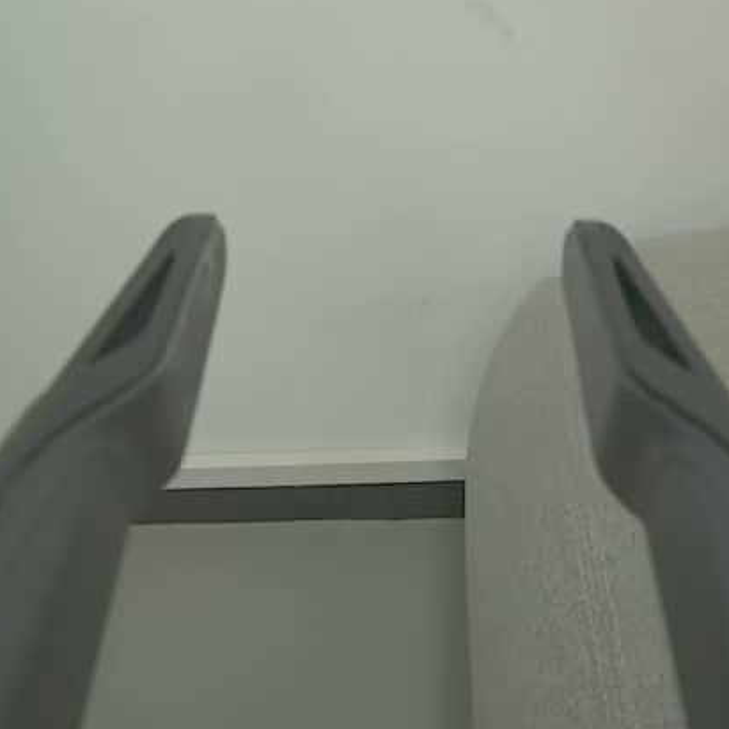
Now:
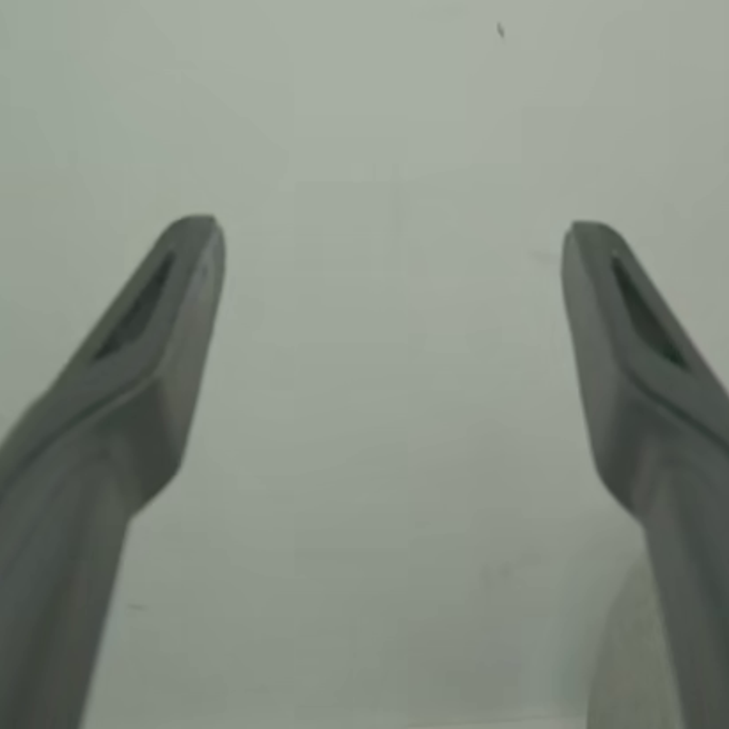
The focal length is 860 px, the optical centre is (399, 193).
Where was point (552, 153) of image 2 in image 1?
out of view
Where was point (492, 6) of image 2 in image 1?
out of view
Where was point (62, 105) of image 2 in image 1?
out of view
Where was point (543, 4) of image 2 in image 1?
out of view
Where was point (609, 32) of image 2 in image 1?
out of view
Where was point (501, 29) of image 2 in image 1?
out of view
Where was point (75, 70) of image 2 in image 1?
out of view
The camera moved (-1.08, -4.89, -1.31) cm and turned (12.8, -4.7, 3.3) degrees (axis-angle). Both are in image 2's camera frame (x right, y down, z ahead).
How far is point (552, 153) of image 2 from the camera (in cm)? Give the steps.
Same point in image 1: out of view, so can't triangulate
Estimated depth ≈ 56.3 cm
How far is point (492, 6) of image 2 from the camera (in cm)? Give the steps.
Same point in image 1: out of view, so can't triangulate
Estimated depth ≈ 54.6 cm
